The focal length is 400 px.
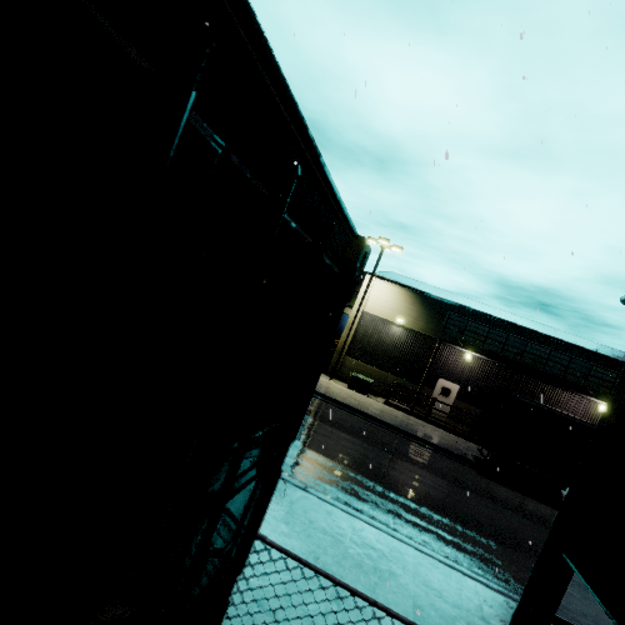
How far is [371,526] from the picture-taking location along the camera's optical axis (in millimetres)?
8160

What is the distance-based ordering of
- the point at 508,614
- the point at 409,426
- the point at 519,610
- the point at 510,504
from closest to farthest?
the point at 519,610 < the point at 508,614 < the point at 510,504 < the point at 409,426

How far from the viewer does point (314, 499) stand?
838 cm

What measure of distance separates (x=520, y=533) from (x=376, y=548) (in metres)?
7.43

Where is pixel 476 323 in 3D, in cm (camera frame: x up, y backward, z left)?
(-87, -2719, -1108)

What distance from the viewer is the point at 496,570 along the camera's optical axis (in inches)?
328

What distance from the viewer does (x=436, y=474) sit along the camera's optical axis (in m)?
15.0

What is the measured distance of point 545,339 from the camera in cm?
2595

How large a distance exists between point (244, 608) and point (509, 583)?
6.93m

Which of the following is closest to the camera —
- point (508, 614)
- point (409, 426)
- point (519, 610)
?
point (519, 610)

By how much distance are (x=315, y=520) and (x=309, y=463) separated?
11.7 feet

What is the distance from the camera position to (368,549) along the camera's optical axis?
722 cm

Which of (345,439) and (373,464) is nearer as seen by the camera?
(373,464)

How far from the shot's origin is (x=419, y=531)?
30.9 ft

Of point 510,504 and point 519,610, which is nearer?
point 519,610

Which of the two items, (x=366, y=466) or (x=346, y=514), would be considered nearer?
(x=346, y=514)

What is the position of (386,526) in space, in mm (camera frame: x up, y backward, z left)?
(-4642, -8365, -1601)

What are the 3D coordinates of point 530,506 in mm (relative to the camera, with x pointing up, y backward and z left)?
(-7760, -15567, -8624)

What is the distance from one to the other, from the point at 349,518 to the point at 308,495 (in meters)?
0.97

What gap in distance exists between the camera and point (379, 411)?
21702mm

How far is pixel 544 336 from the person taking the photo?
85.2 feet

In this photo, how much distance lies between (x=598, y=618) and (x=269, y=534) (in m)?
8.00

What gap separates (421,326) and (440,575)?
21.6 meters
